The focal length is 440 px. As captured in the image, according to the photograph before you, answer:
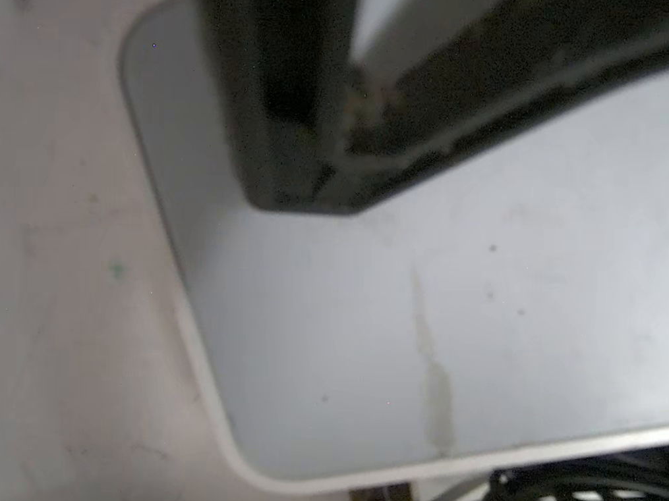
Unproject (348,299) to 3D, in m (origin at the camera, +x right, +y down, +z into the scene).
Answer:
(0.002, 0.007, 0.063)

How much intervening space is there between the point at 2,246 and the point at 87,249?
18 mm

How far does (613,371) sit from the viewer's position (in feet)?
0.186

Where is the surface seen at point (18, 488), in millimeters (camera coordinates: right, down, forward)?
(-72, 52, 108)

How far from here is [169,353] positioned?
94 mm

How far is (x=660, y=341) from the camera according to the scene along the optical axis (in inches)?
2.17

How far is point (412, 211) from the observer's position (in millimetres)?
61

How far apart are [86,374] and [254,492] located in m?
0.042

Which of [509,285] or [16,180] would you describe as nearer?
[509,285]

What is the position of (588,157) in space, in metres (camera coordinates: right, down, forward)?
(0.033, -0.011, 0.056)

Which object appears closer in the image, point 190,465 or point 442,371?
point 442,371

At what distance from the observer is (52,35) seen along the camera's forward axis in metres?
0.090

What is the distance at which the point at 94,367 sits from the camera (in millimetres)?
99

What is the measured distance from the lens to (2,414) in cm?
10.6

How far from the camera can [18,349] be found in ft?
0.334

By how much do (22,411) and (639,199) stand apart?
0.410 feet

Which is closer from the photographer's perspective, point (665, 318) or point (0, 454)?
point (665, 318)

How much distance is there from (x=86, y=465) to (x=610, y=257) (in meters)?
0.113

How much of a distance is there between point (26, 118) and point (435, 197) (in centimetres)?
7.8

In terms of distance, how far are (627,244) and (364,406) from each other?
0.138 ft

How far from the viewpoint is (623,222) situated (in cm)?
5.5
